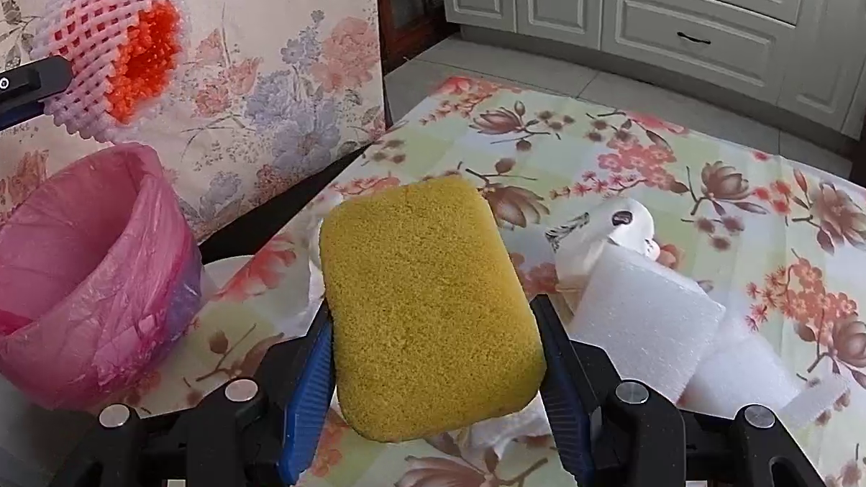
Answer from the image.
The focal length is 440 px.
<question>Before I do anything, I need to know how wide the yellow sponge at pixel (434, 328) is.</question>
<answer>4.5 cm</answer>
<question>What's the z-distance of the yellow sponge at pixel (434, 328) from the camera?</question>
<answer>9.9 cm</answer>
